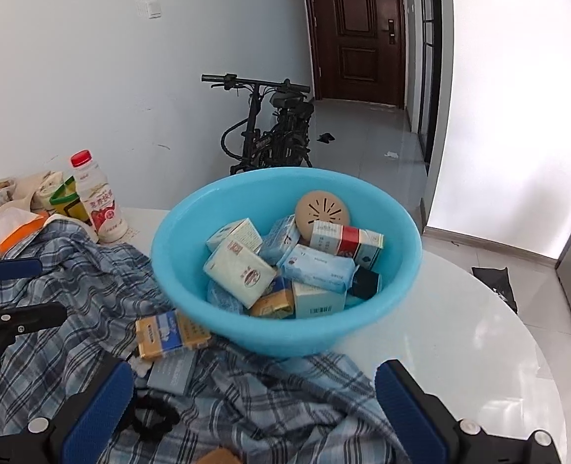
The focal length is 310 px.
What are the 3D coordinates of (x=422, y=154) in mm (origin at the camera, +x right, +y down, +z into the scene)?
(1247, -733, 2528)

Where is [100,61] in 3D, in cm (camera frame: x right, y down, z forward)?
(-65.2, -67.1, 85.4)

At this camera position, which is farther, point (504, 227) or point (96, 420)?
point (504, 227)

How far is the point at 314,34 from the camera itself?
3373 millimetres

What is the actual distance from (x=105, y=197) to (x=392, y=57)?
3.91 meters

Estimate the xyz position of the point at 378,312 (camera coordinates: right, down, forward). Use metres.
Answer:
(0.079, 0.064, 0.240)

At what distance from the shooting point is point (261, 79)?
2.26 metres

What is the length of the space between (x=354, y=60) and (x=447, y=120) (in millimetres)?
2813

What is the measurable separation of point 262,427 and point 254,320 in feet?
0.40

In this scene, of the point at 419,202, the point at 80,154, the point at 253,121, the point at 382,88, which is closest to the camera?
the point at 80,154

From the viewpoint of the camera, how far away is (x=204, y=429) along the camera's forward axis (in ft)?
0.81

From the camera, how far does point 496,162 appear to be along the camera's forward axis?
4.042 ft

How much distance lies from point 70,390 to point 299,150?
1.86 meters

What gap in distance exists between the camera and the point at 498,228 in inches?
56.44

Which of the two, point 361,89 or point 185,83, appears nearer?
point 185,83

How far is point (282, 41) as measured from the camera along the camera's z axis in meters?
2.56

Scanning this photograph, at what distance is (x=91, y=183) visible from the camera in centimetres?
46.9

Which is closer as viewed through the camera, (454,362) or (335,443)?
(335,443)

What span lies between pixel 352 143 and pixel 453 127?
1534 mm

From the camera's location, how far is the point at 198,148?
1.59 m

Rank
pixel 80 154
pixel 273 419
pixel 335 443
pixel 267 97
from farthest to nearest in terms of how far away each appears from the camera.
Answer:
pixel 267 97
pixel 80 154
pixel 273 419
pixel 335 443

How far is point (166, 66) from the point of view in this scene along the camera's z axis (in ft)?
3.99

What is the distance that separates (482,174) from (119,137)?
5.474ft
